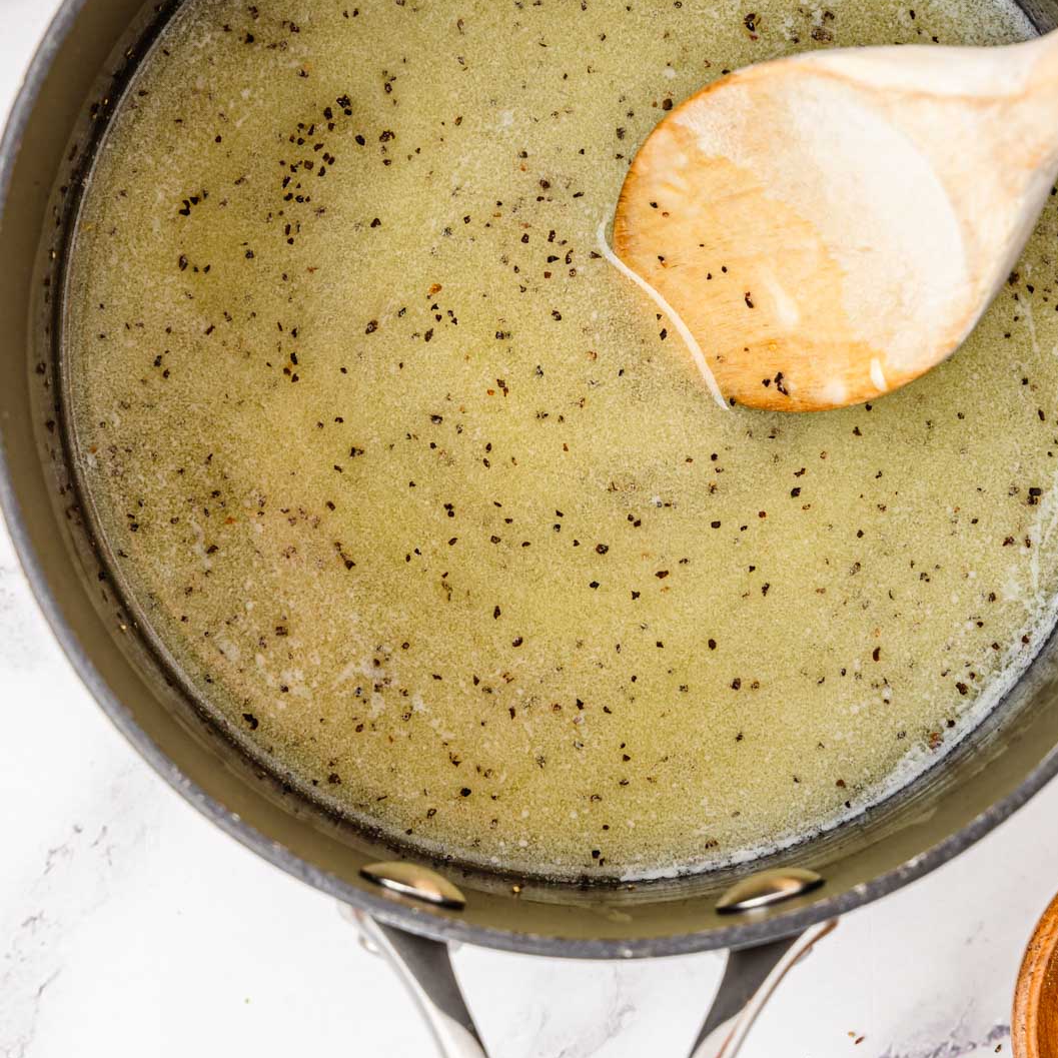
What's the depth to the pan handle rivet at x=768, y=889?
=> About 363 millimetres from the camera.
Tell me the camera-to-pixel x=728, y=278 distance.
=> About 367 millimetres from the camera.
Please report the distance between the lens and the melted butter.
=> It's about 372 millimetres away.
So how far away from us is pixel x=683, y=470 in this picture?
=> I'd say 373 millimetres.
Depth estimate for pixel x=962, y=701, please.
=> The depth is 381 millimetres.
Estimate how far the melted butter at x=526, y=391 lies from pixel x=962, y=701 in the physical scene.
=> Approximately 96 millimetres.
